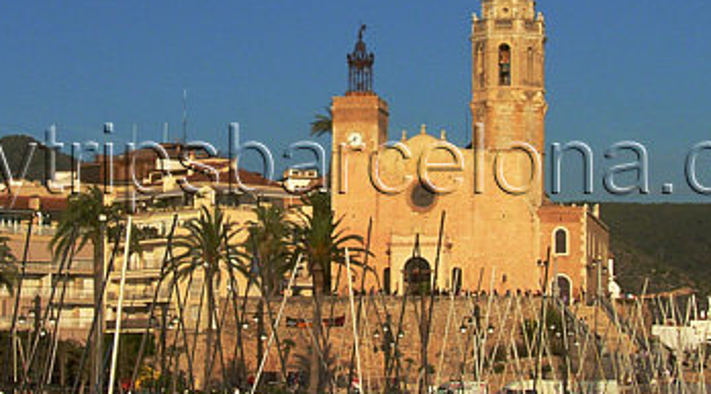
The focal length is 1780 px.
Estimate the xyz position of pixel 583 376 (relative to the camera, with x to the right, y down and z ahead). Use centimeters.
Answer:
(1016, 802, 7962)

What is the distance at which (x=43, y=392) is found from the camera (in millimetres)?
59709

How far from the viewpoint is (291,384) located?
253ft

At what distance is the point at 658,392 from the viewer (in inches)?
2977

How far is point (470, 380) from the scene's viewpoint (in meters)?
79.7

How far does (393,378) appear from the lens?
79936 millimetres

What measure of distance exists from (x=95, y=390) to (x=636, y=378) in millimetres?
31225

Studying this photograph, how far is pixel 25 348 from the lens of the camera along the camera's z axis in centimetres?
7185

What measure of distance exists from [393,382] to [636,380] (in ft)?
35.3

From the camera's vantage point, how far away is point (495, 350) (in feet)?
247

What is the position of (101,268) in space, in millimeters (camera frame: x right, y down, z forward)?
(-9013, 2534, 62856)

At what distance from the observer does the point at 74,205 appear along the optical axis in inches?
3119

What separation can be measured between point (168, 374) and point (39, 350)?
8794 mm

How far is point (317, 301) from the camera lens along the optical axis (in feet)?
233

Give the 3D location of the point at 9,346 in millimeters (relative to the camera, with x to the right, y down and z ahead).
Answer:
(-13093, 5639, 67088)
